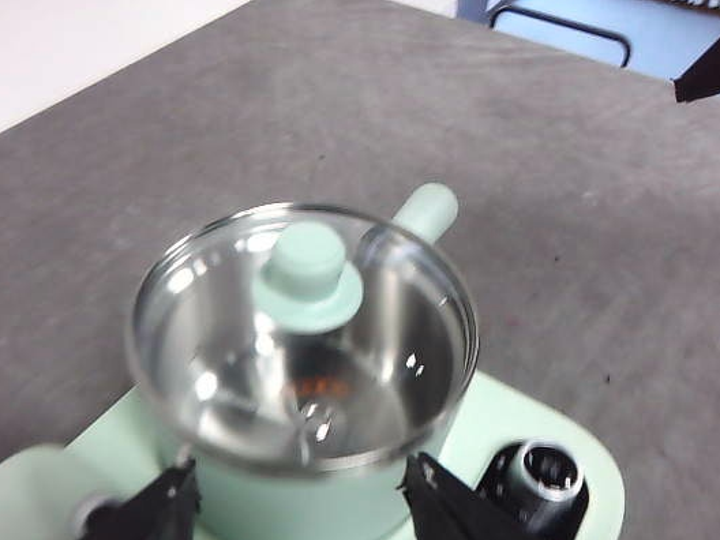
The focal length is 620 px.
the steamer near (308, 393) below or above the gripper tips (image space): Above.
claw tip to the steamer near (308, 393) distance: 181 mm.
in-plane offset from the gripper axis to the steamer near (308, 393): Right: 2 mm, down: 66 mm.
